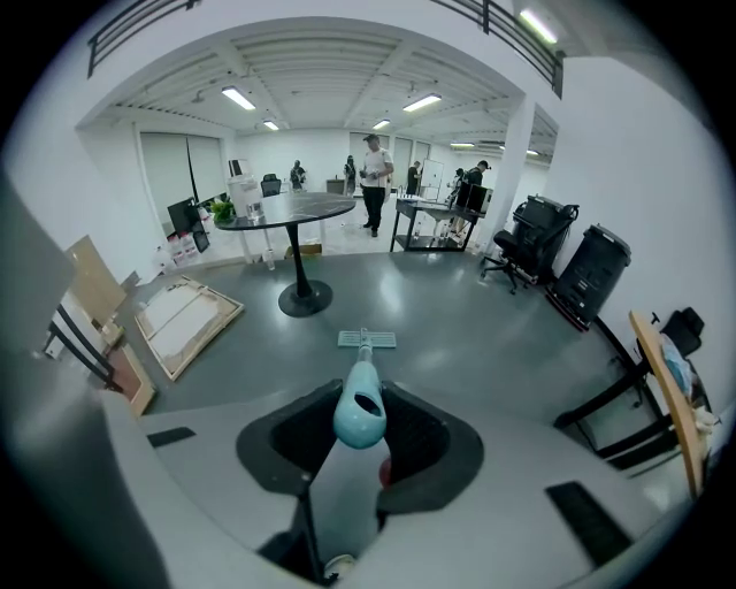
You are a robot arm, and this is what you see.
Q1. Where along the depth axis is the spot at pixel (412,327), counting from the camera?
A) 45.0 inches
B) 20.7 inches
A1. A) 45.0 inches

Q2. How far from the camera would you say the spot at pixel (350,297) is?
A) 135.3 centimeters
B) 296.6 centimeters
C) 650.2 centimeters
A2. A) 135.3 centimeters

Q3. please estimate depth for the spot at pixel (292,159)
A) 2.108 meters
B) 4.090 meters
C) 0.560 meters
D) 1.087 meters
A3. B) 4.090 meters

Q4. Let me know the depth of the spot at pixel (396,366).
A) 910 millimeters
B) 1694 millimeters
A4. A) 910 millimeters

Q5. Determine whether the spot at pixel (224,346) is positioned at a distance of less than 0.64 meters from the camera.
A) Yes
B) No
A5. B) No

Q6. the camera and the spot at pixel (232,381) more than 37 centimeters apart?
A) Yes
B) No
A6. A) Yes

